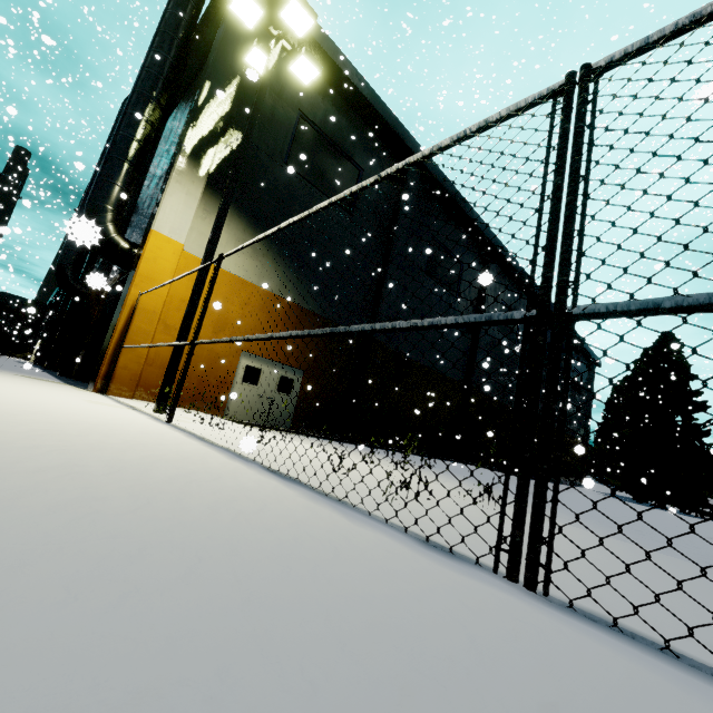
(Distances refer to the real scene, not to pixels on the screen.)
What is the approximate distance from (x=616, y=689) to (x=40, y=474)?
95.2 inches

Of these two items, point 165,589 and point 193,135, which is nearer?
point 165,589

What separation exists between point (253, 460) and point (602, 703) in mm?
3179

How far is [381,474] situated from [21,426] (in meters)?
3.96

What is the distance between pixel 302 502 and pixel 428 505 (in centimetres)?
146

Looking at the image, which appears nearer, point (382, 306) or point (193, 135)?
point (193, 135)

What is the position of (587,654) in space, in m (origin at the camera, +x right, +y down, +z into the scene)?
(0.74, 0.96, 1.15)

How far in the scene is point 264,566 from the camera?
1.29 metres

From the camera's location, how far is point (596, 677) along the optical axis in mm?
1028

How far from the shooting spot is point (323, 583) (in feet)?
4.16

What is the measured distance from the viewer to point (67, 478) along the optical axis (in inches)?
69.9

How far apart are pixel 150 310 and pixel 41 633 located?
11.4m

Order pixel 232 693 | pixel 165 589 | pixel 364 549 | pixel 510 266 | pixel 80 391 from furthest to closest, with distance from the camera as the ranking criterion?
pixel 510 266 > pixel 80 391 > pixel 364 549 > pixel 165 589 > pixel 232 693

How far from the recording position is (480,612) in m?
1.33

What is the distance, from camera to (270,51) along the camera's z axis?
9039 millimetres

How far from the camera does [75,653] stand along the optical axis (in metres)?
0.71

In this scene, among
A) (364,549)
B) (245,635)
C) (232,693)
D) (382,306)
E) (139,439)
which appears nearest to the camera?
(232,693)

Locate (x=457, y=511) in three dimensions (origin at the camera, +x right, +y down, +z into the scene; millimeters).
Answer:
(934, 1440, 3303)

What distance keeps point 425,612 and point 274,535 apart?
738mm

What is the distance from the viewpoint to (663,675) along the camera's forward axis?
114 cm

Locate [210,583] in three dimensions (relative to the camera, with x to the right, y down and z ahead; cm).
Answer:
(-44, 68, 107)

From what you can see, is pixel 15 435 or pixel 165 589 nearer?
pixel 165 589

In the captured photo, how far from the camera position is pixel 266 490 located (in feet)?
8.19
